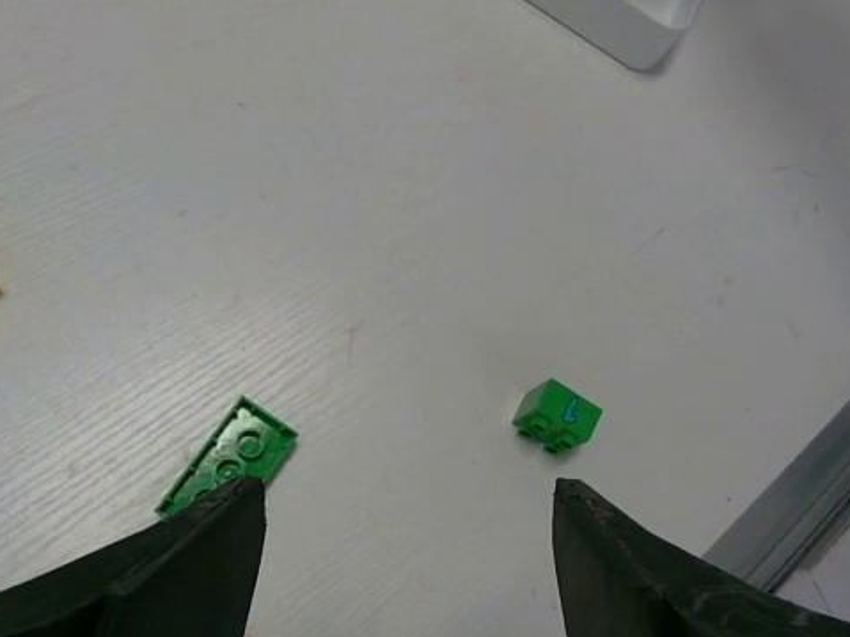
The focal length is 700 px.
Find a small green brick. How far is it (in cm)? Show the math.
Location: (556, 417)
Endpoints: (541, 443), (572, 393)
Apparent span = √((572 − 541)² + (443 − 393)²) = 59 px
Physical span ≈ 3.1 cm
Distance = focal length × physical span / apparent span = 700 × 3.1 / 59 = 36.8 cm
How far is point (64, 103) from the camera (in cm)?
33.8
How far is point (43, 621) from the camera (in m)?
0.072
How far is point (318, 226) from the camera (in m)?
0.360
